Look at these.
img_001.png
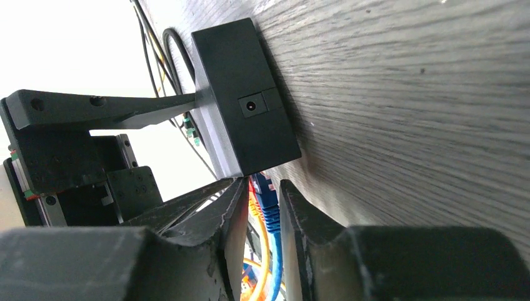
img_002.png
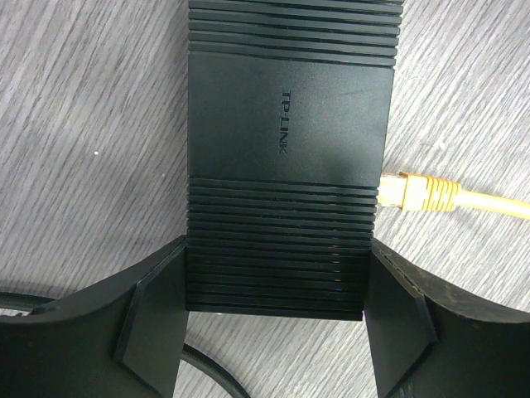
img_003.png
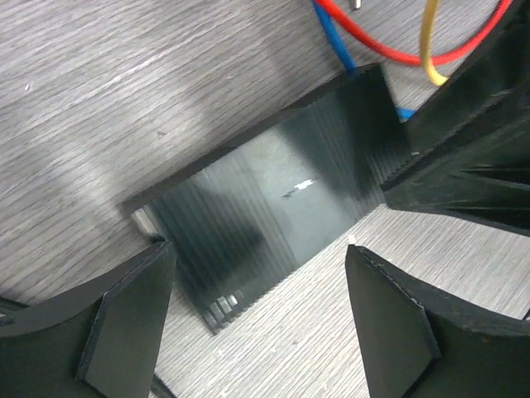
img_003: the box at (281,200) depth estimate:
7 inches
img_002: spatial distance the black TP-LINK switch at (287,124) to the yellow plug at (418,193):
2 inches
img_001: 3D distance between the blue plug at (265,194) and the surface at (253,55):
3 inches
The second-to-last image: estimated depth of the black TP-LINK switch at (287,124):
4 inches
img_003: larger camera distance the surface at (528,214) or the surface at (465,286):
The surface at (465,286)
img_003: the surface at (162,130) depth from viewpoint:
7 inches
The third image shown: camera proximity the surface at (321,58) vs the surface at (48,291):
The surface at (48,291)
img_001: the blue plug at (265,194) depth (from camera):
6 inches
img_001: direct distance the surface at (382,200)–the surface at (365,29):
2 inches
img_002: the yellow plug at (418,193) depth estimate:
5 inches
